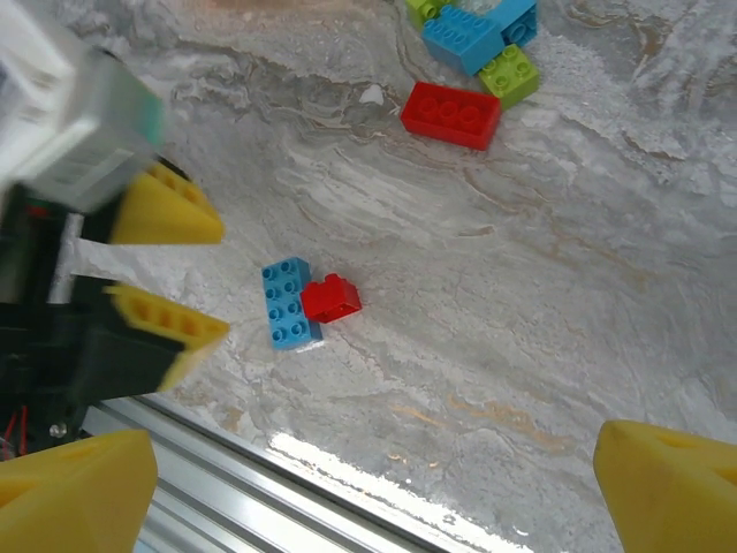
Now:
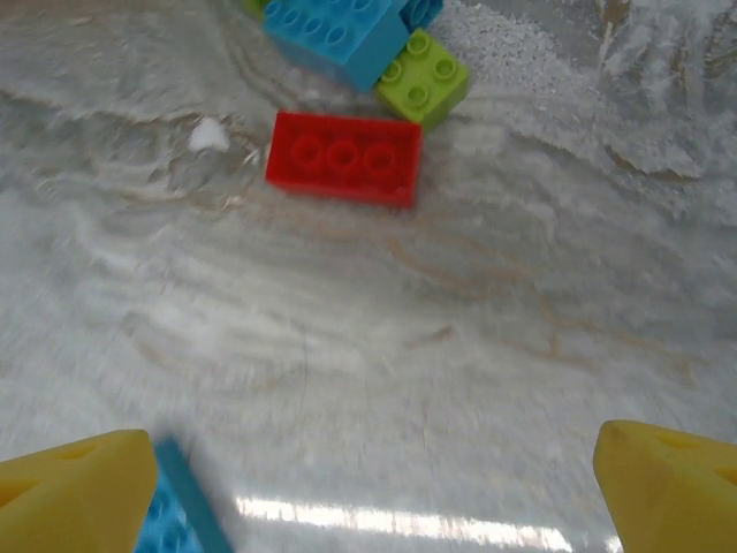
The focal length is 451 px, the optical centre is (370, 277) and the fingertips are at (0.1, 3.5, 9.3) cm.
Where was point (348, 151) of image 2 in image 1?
[452, 108]
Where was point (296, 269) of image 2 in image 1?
[404, 178]
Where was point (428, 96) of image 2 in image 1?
[508, 82]
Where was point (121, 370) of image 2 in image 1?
[286, 220]
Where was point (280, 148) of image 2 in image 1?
[412, 101]
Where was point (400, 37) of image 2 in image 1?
[498, 46]
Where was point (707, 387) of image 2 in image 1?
[654, 294]
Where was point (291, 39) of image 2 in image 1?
[435, 41]
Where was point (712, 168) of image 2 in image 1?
[694, 155]
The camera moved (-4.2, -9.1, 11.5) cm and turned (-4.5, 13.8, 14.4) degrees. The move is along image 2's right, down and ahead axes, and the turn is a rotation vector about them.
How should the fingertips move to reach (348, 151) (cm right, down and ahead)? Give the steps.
Same point in image 1: (452, 108)
Lens distortion: small
Without the rotation = (452, 108) rotated by (4.5, -13.8, -14.4) degrees = (294, 65)
Parallax in y = 65 - 151 = -86 px
Pixels from centre = 65 - 277 = -212 px
Depth = (focal length * move down - pixels from centre * move ahead) / parallax = (451 * (-9.1) - (-212) * 11.5) / (-86) = (-4104.1 - (-2438)) / (-86) = -1666.1 / (-86) = 19.4 cm
Right of the camera = (x - centre x) * depth / focal length = (348 - 370) * 19.4 / 451 = -0.9 cm
Down from the camera = (y - centre y) * depth / focal length = (151 - 277) * 19.4 / 451 = -5.4 cm
From the fingertips = (right, down, depth) - fingertips = (-0.9, -5.4, 19.4) - (0.1, 3.5, 9.3) = (-1.0, -8.9, 10.1) cm
Between the fingers? no
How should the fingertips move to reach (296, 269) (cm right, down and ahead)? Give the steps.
Same point in image 1: (404, 178)
Lens distortion: small
Without the rotation = (404, 178) rotated by (4.5, -13.8, -14.4) degrees = (264, 147)
Parallax in y = 147 - 269 = -122 px
Pixels from centre = 147 - 277 = -130 px
Depth = (focal length * move down - pixels from centre * move ahead) / parallax = (451 * (-9.1) - (-130) * 11.5) / (-122) = (-4104.1 - (-1495)) / (-122) = -2609.1 / (-122) = 21.4 cm
Right of the camera = (x - centre x) * depth / focal length = (296 - 370) * 21.4 / 451 = -3.5 cm
Down from the camera = (y - centre y) * depth / focal length = (269 - 277) * 21.4 / 451 = -0.4 cm
From the fingertips = (right, down, depth) - fingertips = (-3.5, -0.4, 21.4) - (0.1, 3.5, 9.3) = (-3.6, -3.9, 12.1) cm
Between the fingers? no
